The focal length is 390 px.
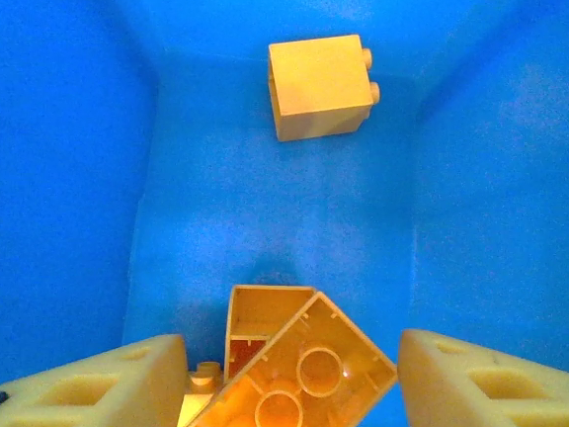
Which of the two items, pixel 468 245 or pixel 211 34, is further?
pixel 211 34

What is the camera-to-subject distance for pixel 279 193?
178 mm

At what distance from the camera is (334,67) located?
15.5 centimetres

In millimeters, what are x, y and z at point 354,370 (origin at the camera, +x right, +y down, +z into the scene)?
(19, 43, 106)

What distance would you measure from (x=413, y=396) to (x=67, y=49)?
0.12 meters

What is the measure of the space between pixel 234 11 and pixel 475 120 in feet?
0.33

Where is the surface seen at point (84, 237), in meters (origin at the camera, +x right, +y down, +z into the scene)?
(-0.066, 0.008, 0.128)

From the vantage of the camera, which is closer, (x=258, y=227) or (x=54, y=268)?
(x=54, y=268)

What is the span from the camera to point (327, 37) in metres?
0.16

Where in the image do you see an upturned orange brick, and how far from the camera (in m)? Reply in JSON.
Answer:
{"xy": [307, 378], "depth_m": 0.105}

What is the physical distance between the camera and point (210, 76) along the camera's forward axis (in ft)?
0.60

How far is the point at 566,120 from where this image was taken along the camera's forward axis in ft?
0.31

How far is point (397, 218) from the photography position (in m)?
0.18

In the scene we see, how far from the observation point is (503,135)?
4.73 inches

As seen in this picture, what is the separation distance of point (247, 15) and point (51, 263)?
116mm

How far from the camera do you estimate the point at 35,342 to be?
10.5cm

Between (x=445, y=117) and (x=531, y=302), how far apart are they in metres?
0.08

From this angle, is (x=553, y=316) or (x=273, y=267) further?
(x=273, y=267)
